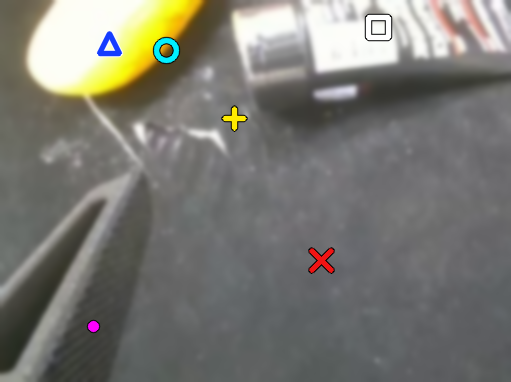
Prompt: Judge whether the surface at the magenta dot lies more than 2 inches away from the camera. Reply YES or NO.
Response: YES

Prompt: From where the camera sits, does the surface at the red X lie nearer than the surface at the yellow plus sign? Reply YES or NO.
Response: YES

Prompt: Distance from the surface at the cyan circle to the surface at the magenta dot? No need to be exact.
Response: 10 inches

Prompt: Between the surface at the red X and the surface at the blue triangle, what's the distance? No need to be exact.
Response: 6 inches

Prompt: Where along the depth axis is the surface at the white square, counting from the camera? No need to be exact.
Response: 10 inches

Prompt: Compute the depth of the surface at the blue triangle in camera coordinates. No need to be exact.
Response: 12 inches

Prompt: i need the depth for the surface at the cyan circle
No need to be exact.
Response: 13 inches

